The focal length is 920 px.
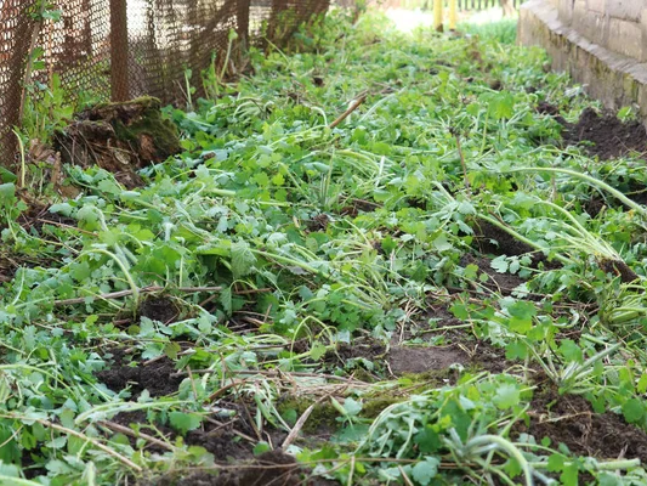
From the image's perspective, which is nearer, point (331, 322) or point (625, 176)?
point (331, 322)

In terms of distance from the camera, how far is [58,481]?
6.66ft

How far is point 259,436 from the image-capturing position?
236cm

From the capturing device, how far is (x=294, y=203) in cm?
430

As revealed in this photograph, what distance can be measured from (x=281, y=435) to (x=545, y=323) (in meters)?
0.80

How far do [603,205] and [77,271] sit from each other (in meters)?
2.47

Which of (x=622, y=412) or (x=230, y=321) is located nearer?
(x=622, y=412)

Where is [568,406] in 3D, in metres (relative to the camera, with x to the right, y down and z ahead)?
(0.65, 0.44, 2.44)

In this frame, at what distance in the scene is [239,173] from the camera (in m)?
4.46

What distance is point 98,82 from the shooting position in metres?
5.25

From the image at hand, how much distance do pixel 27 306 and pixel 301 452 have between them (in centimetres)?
120

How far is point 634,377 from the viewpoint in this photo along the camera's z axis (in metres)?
2.82

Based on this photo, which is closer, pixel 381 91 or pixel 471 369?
pixel 471 369

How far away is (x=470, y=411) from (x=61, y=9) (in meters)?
3.45

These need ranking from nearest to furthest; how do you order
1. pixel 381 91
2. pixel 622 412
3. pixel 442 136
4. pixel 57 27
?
1. pixel 622 412
2. pixel 57 27
3. pixel 442 136
4. pixel 381 91

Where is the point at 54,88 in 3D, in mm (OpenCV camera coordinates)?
(-1339, -769, 4595)

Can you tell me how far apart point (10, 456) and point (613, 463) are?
141cm

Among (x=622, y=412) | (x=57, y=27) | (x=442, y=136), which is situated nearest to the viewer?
(x=622, y=412)

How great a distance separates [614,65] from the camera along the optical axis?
712cm

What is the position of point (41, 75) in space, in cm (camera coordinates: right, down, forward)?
(-138, -82, 455)

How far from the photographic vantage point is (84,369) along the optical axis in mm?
2651

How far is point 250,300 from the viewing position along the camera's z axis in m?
3.34

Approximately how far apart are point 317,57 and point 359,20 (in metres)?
3.57
